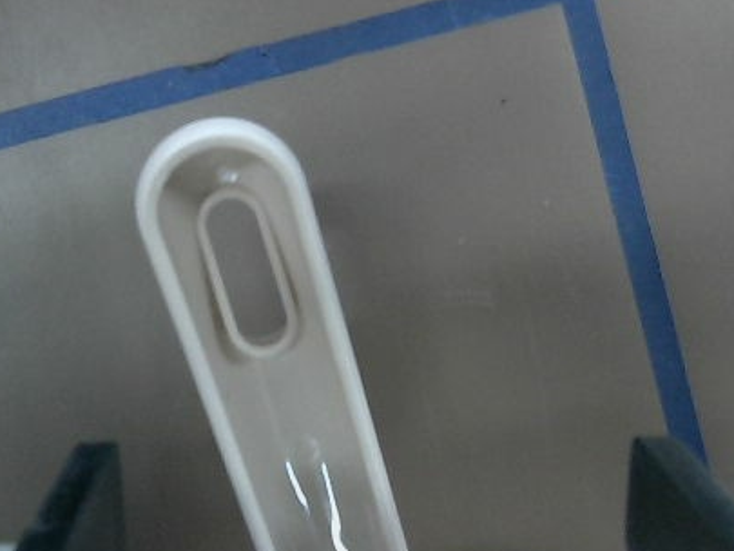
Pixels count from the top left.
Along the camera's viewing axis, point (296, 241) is 25cm out.
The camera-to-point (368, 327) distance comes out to 25cm.
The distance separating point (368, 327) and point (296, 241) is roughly 3cm.
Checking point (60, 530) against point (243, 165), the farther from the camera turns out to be point (243, 165).
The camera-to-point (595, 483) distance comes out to 26cm.
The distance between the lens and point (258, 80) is 24cm.
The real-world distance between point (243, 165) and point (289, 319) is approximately 5cm.
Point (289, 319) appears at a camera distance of 25cm.
